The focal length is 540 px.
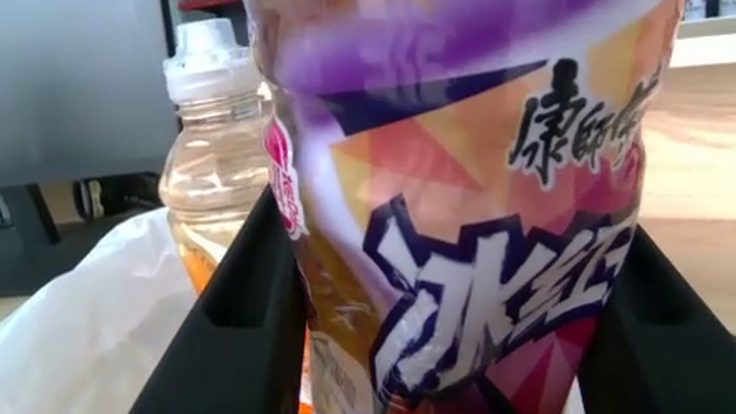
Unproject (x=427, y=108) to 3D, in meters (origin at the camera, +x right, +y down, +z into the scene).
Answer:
(0.007, -0.011, 0.062)

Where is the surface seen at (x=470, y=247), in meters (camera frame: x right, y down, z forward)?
(0.013, 0.005, 0.069)

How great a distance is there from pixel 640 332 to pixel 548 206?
0.027 metres

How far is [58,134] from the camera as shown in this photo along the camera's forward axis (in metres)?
0.622

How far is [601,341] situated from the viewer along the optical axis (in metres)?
0.087

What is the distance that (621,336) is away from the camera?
0.079 meters

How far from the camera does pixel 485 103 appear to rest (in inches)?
2.40

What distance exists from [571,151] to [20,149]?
72.2cm

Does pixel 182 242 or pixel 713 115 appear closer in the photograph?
pixel 182 242

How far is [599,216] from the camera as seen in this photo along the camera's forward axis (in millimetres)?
71

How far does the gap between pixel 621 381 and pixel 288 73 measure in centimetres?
6.4

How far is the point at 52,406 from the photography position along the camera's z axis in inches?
9.99

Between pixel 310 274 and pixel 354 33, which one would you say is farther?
pixel 310 274

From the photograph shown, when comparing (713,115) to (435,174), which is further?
(713,115)

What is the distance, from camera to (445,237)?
0.069 metres

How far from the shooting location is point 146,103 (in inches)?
23.04

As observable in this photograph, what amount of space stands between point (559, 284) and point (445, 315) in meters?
0.017

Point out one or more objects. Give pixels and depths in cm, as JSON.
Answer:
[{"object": "purple-capped bottle", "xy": [477, 184], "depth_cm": 6.6}, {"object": "orange drink bottle", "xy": [217, 134], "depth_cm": 22.7}]
